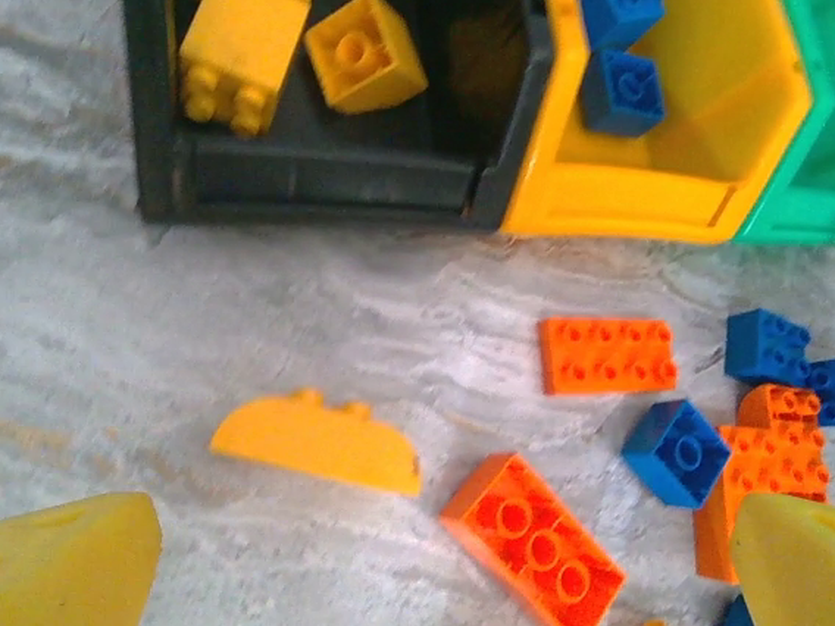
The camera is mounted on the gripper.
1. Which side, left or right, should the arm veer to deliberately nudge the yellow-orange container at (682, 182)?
right
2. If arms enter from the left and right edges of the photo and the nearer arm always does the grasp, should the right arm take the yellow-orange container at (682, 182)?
yes
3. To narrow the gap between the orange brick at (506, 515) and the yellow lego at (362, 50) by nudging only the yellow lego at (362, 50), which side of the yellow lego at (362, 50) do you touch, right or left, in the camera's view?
left
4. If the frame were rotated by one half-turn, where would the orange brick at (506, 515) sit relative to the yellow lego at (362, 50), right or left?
left
